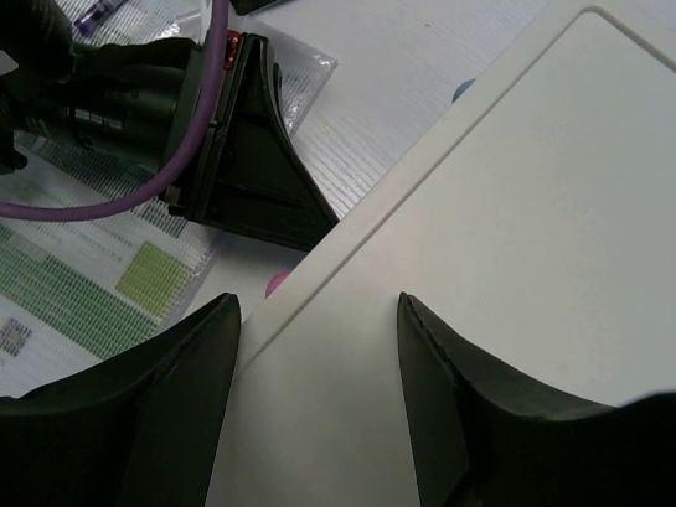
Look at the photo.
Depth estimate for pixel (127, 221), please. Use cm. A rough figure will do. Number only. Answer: 32
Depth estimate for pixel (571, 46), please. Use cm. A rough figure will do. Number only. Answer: 16
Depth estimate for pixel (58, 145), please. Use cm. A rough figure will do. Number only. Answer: 33
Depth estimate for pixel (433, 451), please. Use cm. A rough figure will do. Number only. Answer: 10
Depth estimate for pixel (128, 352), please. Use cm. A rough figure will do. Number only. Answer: 10
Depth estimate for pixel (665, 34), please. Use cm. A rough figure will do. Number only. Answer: 16
